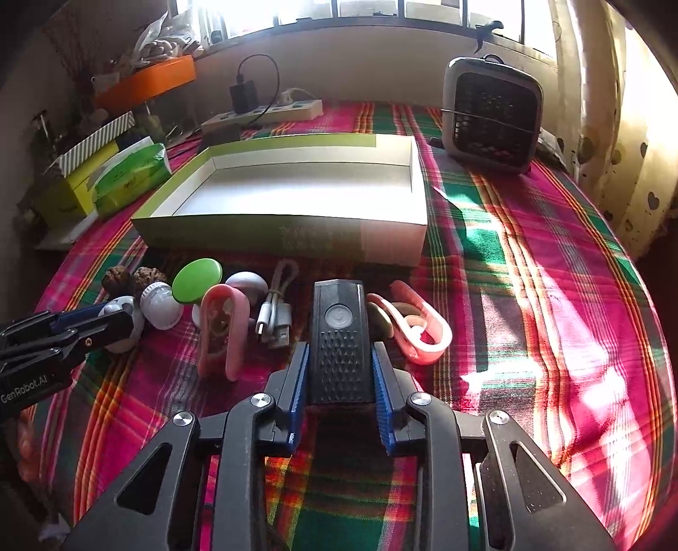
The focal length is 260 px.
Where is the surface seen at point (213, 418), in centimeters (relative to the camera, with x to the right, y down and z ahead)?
(-4.0, 4.4, 7.0)

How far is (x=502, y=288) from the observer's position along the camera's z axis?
146mm

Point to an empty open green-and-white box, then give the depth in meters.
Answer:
[297,191], 0.227 meters

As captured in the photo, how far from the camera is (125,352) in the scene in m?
0.13

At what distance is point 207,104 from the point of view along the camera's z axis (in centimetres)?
49.7

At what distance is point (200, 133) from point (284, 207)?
1.507ft

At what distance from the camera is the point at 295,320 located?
145 mm

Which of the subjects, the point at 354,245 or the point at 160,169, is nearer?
the point at 354,245

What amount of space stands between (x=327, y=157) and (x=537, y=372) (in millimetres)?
265

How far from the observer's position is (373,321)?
133mm

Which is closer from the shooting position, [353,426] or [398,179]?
[353,426]

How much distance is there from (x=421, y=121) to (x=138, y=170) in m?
0.46

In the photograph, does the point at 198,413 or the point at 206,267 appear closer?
the point at 198,413

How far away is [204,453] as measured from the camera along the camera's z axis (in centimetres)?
6.1

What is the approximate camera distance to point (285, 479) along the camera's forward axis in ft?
0.30

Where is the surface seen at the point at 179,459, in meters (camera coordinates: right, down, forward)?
(-0.041, 0.046, 0.048)

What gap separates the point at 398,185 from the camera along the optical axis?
22.2cm

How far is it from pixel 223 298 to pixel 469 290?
14.1 cm

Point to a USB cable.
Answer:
(276,314)

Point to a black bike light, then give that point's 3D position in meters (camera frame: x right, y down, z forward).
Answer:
(339, 339), at (0.001, 0.024, 0.111)
